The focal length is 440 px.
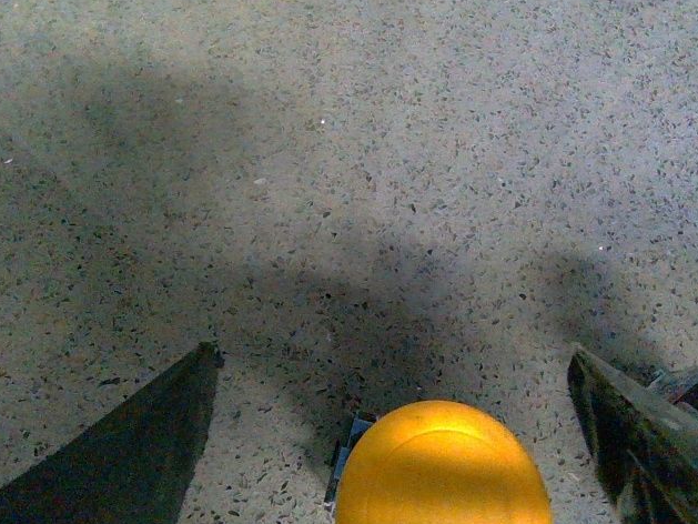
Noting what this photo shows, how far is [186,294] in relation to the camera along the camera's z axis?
0.531 ft

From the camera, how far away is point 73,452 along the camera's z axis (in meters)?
0.066

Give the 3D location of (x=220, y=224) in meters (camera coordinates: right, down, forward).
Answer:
(-0.050, -0.015, 0.173)

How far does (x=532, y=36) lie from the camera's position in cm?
22.2

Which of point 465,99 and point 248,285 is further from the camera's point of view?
point 465,99

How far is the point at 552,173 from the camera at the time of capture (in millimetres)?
191

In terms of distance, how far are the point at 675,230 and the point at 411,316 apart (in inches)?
4.70

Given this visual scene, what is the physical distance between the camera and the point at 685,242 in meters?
0.181

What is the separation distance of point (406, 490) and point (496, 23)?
229 millimetres

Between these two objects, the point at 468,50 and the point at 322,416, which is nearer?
the point at 322,416

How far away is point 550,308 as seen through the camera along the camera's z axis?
0.550 feet

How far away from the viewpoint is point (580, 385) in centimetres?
9.5

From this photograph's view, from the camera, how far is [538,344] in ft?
0.531

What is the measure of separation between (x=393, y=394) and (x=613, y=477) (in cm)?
7.7

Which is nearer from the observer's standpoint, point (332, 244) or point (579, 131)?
point (332, 244)

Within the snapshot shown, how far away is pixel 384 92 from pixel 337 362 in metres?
0.124

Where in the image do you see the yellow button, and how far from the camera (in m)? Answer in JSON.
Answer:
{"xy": [442, 467], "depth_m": 0.074}

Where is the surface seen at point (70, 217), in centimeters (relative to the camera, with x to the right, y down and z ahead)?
(-10.9, -1.8, 17.3)
